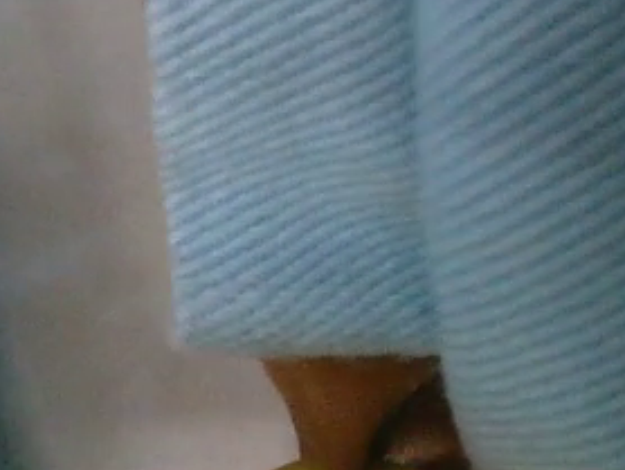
Q: What's the distance to the spot at pixel (387, 309) from the camera position? Round it.
A: 0.07 m
Q: What's the distance to the spot at pixel (79, 95) from the camera position? Round it.
A: 0.10 m
Q: What's the distance to the spot at pixel (127, 286) from the camera position? Round it.
A: 0.10 m
Q: What's the distance to the spot at pixel (286, 243) from the camera position? Round it.
A: 0.07 m
Q: What's the distance to the spot at pixel (68, 93) from the camera position? Round it.
A: 0.09 m
Q: What's the distance to the spot at pixel (14, 282) from the camera position? Round it.
A: 0.10 m
